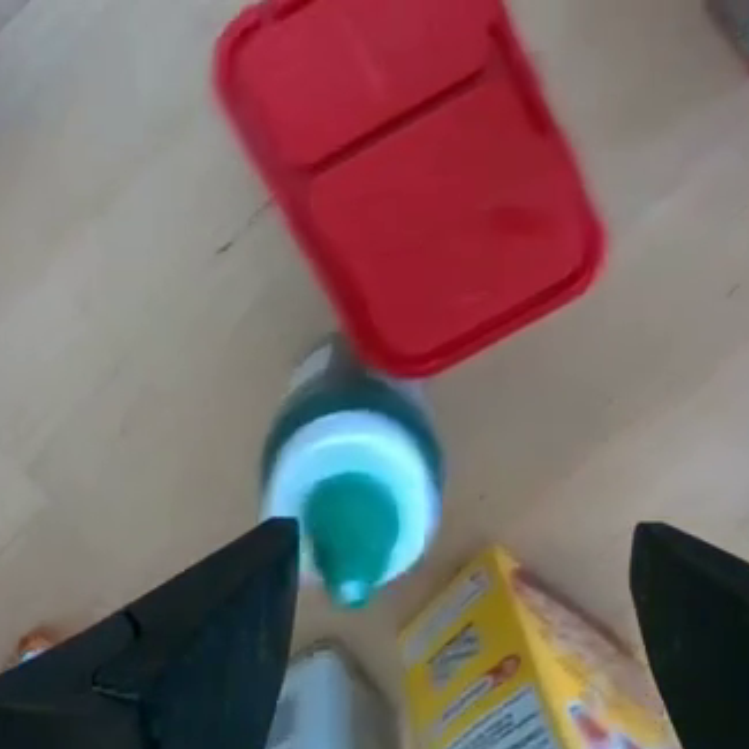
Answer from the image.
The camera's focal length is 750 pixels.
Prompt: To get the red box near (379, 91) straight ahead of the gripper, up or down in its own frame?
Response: up

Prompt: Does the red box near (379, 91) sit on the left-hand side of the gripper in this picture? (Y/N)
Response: Y

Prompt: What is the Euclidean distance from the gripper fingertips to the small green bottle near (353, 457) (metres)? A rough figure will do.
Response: 0.02 metres

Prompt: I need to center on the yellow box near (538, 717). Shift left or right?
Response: right

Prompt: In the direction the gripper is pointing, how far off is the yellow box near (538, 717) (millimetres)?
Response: 27 millimetres

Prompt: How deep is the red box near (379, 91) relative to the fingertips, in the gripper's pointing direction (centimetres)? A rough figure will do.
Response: 3 centimetres

